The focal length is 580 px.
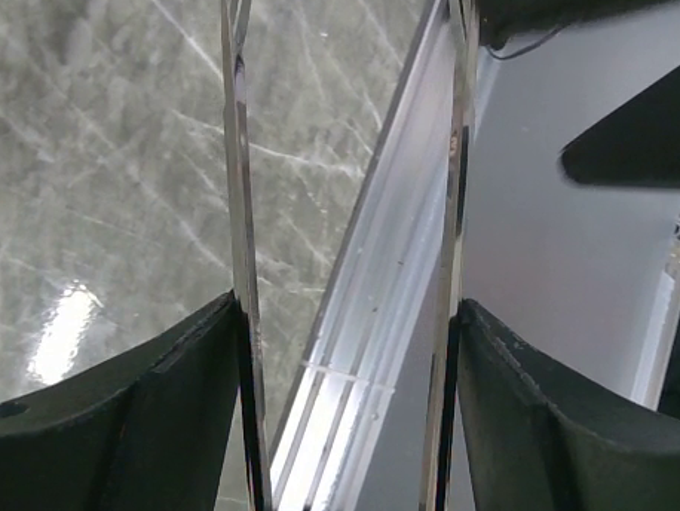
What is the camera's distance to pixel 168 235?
13.94 inches

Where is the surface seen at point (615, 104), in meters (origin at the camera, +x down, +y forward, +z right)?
(-0.172, 0.638, 0.314)

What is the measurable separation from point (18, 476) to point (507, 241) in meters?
0.527

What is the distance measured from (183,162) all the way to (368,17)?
0.181 m

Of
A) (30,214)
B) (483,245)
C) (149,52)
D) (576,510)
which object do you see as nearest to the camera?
(576,510)

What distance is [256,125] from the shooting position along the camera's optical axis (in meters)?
0.380

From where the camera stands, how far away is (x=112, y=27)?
322mm

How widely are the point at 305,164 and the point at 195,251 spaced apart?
98 millimetres

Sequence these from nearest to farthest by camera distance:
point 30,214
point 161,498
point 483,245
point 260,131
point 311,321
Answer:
1. point 161,498
2. point 30,214
3. point 260,131
4. point 311,321
5. point 483,245

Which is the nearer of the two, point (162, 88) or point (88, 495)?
point (88, 495)

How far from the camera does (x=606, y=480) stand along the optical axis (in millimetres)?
52

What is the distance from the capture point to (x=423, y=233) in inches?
18.81

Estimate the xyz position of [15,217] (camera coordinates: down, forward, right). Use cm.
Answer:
(-2.0, 30.6, -16.7)

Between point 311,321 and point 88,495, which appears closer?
point 88,495

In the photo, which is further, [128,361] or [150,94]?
[150,94]

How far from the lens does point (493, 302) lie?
54.5 centimetres

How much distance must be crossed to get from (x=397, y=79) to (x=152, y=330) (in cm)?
25.6

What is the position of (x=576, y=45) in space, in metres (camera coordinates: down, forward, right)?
(-0.219, 0.583, 0.246)

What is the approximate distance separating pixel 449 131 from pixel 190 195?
0.227 meters

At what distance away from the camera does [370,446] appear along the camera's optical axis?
46.7 centimetres

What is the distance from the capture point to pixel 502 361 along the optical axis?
9.9 centimetres

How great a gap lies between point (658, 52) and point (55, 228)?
70.0 centimetres

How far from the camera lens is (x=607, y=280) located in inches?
26.32
